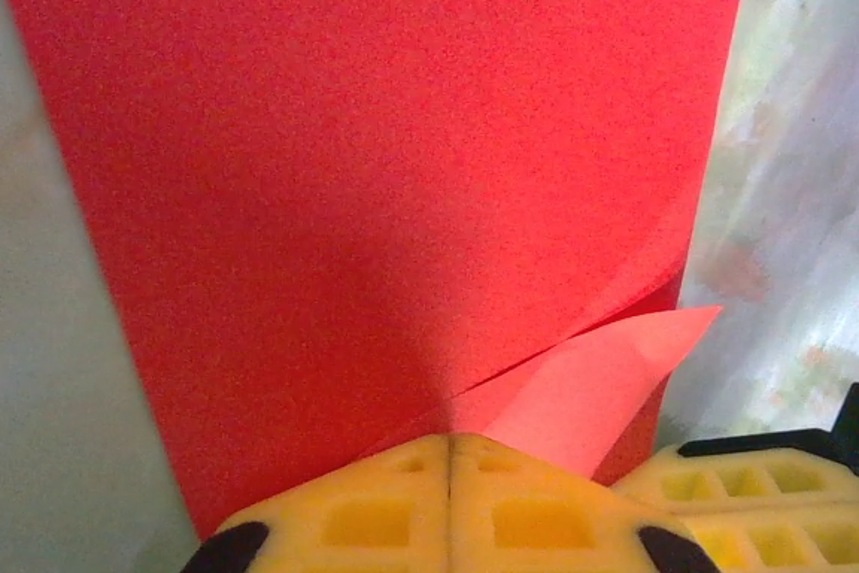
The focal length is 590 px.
<question>Would you say the red paper near x=385, y=133 is less than 4 inches from the gripper's fingertips? Yes or no?</question>
<answer>yes</answer>
